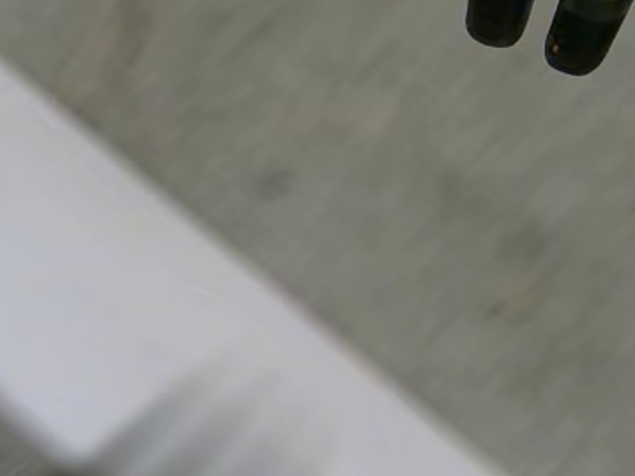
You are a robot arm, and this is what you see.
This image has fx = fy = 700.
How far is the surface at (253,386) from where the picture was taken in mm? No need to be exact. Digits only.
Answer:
468
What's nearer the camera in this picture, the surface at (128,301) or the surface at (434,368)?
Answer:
surface at (128,301)
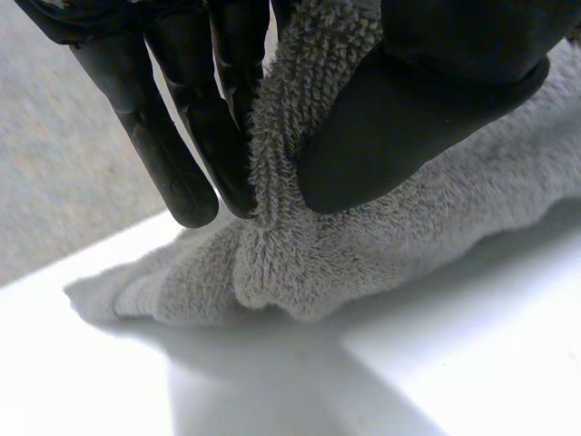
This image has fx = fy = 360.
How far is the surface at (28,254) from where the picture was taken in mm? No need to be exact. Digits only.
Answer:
568
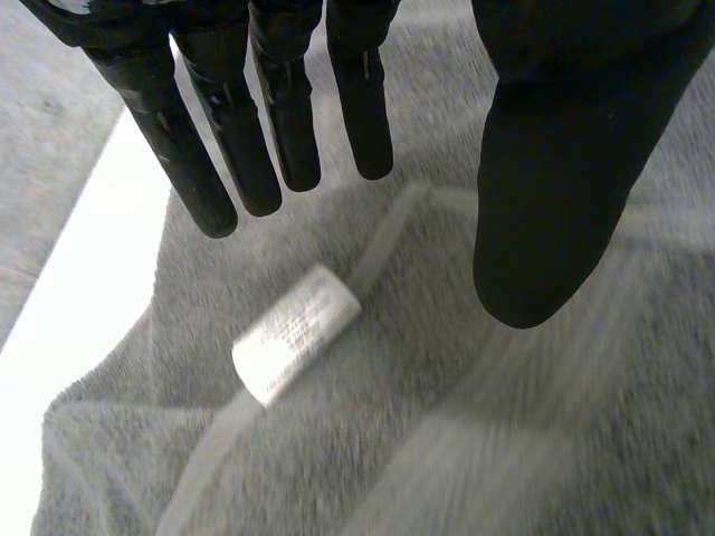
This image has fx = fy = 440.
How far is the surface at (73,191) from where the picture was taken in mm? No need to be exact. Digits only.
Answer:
566
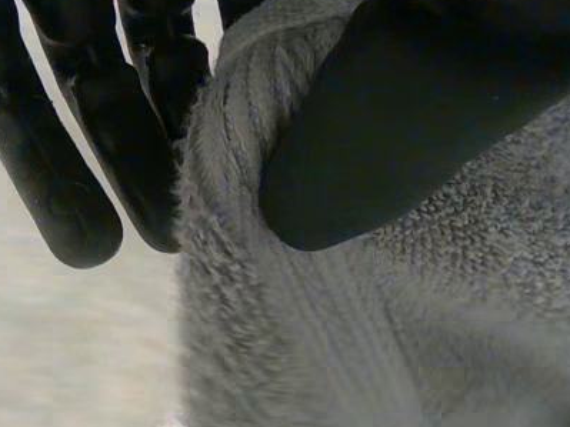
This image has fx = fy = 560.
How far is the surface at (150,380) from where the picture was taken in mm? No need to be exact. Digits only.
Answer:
648
